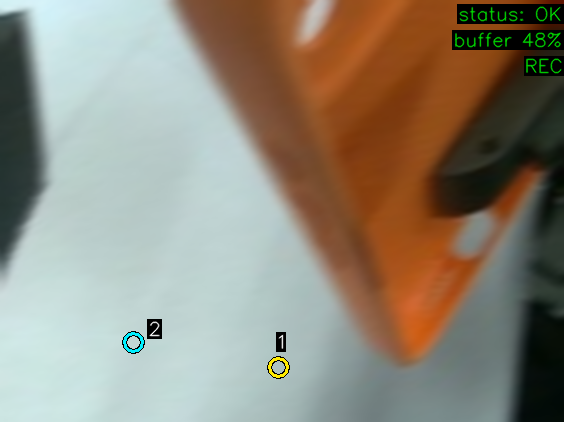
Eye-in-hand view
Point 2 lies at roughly 10.1in from the camera.
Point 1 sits 10.8in from the camera.
